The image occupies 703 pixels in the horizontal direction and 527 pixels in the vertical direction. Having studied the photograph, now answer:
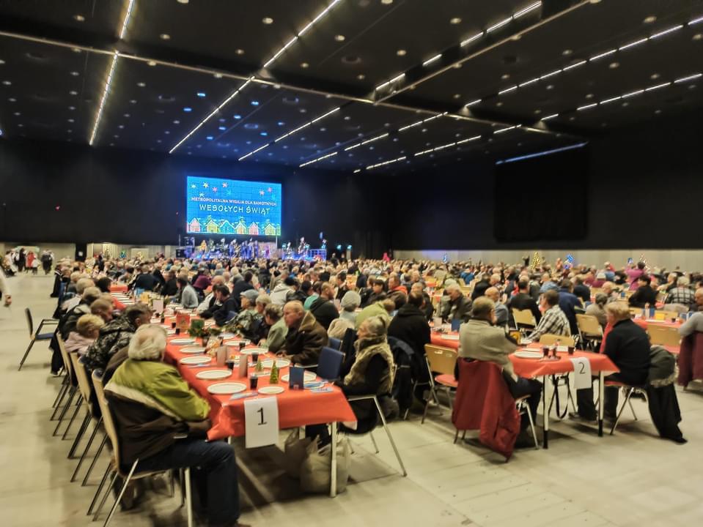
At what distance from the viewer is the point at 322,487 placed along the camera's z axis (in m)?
3.30

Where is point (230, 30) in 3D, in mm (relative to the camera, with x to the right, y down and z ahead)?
(-2471, -4770, 10406)

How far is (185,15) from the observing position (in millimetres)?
9781

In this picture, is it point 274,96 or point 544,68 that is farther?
point 274,96

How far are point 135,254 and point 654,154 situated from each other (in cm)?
2151

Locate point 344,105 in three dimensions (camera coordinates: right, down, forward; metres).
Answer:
(-0.20, -4.84, 15.61)

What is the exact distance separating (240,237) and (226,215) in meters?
1.29

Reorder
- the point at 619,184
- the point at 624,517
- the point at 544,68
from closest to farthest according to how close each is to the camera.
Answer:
the point at 624,517 → the point at 544,68 → the point at 619,184

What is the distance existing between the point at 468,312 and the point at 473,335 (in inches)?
108

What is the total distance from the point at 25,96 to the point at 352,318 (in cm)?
1491

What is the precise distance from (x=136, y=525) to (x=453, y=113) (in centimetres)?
1485

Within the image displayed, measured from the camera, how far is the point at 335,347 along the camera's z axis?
4.41 metres

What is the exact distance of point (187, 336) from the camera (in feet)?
17.5

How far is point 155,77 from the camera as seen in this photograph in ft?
43.5

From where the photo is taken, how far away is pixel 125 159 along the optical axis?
23828mm

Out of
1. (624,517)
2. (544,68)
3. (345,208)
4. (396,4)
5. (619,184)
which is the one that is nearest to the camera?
(624,517)

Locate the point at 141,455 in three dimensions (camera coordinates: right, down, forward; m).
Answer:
(-1.09, 1.00, 2.64)

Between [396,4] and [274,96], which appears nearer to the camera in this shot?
[396,4]

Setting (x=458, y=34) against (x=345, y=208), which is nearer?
(x=458, y=34)

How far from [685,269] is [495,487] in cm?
1575

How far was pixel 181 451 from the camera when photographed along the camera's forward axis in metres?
2.72

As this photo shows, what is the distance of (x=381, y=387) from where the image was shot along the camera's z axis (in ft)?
12.0

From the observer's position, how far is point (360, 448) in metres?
4.11
